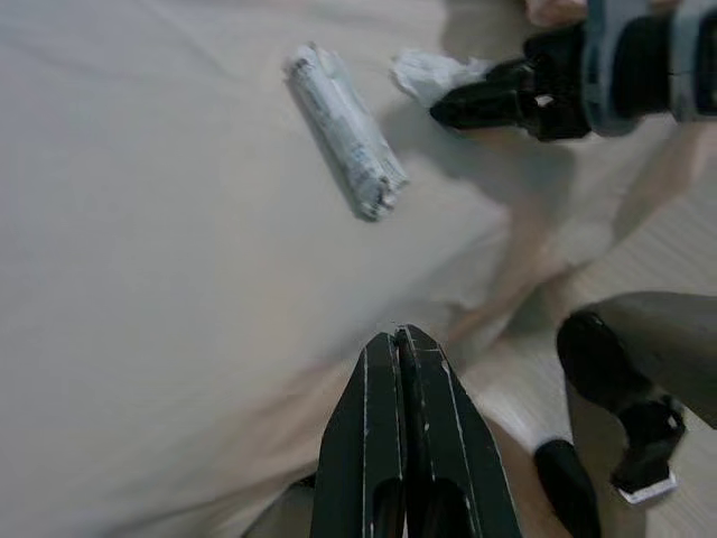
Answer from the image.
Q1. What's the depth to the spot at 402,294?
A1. 255 mm

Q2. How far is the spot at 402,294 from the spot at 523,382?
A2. 531 mm

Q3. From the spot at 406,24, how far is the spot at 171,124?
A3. 190 mm

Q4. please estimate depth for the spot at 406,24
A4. 348 mm

